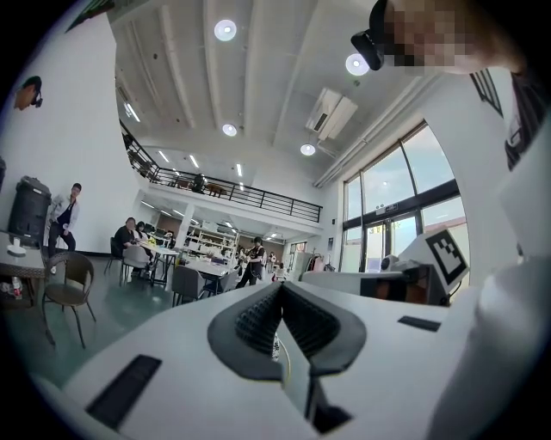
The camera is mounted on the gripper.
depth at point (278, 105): 341 cm
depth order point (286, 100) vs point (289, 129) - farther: Point (289, 129)
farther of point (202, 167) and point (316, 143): Point (202, 167)
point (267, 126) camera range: 429 cm
